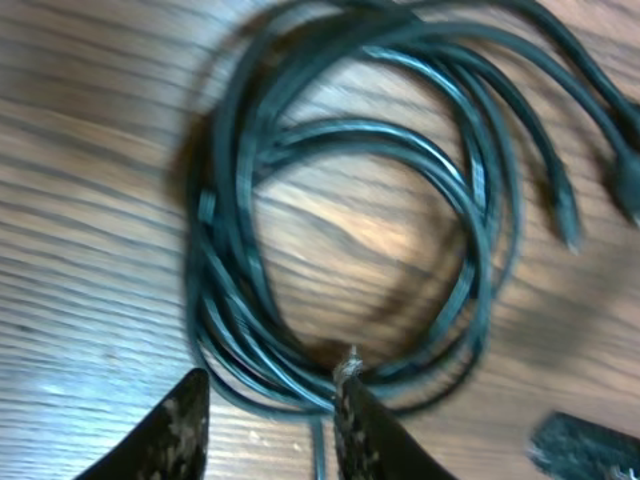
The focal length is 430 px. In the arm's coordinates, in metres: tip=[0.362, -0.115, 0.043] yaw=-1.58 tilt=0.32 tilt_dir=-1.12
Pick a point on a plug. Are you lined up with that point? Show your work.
Plug: pixel (638, 186)
Where the gripper would land: (237, 311)
Error right in the picture ≈ 0.161 m
Error up in the picture ≈ 0.031 m
Picture right, in the arm's axes = (cos(yaw), sin(yaw)) = (cos(-1.58), sin(-1.58)) = (-0.009, -1.000)
Picture up, in the arm's axes = (-sin(yaw), cos(yaw)) = (1.000, -0.009)
Move = error right × picture right + error up × picture up = 0.161 × (-0.009, -1.000) + 0.031 × (1.000, -0.009) = (0.030, -0.161) m
New position = tip + move = (0.362, -0.115) + (0.030, -0.161) = (0.392, -0.276) m
Length of the move = √(0.030² + (-0.161)²) = 0.164 m
Lined up (within 0.02 m)? 0.164 ≥ 0.02, so no
